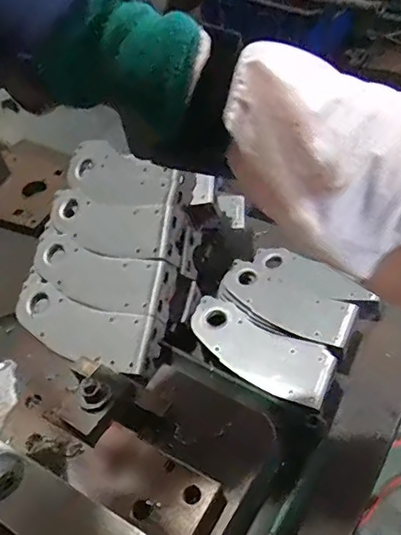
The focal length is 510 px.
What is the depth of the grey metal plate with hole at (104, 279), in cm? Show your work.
Endpoints: (34, 256), (170, 297)
Real span ~ 16.1 cm
Span in pixels = sqrt((170 - 34)**2 + (297 - 256)**2) = 142 px
Distance = focal length * real span / span in pixels = 510 * 16.1 / 142 = 57.8 cm
